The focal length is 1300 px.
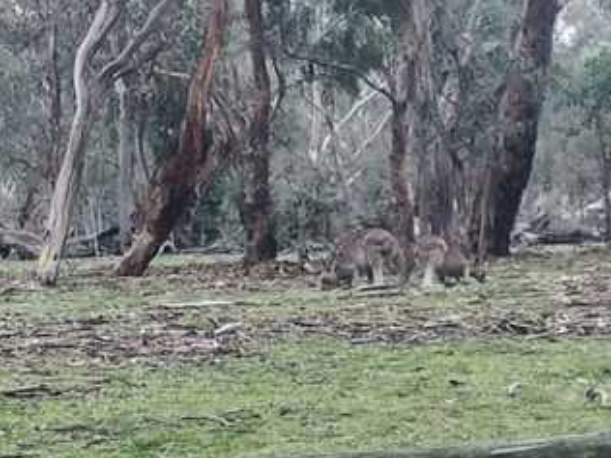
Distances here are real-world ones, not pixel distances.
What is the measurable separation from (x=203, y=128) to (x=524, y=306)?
8369 mm

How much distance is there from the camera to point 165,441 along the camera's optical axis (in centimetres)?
584

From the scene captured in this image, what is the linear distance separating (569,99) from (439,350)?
19.4 metres

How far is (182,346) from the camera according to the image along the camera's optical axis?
9979 mm

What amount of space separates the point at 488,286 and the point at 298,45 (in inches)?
449

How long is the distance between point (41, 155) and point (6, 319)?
2619cm

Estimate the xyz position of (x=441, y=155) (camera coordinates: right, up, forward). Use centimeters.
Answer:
(246, 133, 2361)

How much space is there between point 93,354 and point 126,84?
77.5 ft

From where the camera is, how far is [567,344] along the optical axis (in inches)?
364

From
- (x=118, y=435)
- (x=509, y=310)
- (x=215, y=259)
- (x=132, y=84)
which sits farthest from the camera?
(x=132, y=84)

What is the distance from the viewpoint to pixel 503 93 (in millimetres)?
23071

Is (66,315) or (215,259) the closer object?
(66,315)

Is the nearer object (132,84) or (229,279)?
(229,279)

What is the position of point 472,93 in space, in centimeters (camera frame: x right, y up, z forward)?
(294, 238, 2306)

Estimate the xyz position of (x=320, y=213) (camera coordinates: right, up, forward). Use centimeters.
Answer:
(29, 32, 2664)

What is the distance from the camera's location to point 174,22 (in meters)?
27.7

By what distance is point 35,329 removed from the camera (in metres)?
11.8

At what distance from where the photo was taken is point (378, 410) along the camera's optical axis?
6587 mm

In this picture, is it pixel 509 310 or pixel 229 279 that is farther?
pixel 229 279

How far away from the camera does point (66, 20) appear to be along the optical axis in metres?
30.2

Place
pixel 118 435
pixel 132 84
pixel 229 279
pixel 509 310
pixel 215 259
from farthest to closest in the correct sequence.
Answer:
pixel 132 84 > pixel 215 259 > pixel 229 279 > pixel 509 310 > pixel 118 435

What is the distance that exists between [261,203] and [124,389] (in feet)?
51.0

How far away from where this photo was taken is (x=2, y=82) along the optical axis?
125ft
